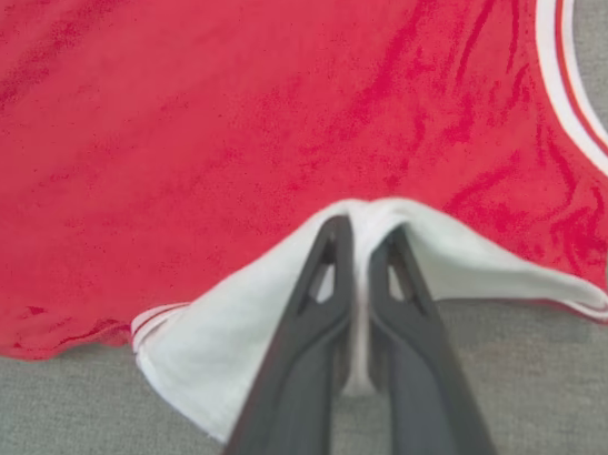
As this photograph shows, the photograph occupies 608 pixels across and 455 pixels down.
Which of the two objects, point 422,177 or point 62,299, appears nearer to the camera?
point 422,177

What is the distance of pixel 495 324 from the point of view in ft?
0.650

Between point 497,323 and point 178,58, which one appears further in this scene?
point 178,58

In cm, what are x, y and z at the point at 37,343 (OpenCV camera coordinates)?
(-11.5, 5.0, 25.0)

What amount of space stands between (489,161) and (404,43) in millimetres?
72

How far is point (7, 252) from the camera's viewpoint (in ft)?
0.912

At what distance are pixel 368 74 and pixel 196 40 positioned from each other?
0.328 feet

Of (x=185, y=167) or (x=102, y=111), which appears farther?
(x=102, y=111)

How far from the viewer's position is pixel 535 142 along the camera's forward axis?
21.1 cm

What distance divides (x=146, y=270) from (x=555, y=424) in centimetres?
17.7

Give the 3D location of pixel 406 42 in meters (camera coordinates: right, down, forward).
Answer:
(0.047, -0.086, 0.244)

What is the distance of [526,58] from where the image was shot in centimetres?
22.5

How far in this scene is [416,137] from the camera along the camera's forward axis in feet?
0.746

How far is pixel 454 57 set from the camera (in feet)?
0.767

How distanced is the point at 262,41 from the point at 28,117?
133 millimetres

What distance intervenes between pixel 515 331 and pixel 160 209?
0.161m

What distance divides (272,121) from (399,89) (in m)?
0.060

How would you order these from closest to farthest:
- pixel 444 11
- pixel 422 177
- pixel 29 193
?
pixel 422 177
pixel 444 11
pixel 29 193

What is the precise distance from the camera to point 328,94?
0.809 ft

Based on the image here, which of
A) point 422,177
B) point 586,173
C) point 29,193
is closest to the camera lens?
point 586,173

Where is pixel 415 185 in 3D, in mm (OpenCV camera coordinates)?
(45, -17, 219)

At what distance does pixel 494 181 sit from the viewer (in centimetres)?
21.1

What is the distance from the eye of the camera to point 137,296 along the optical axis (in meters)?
0.247
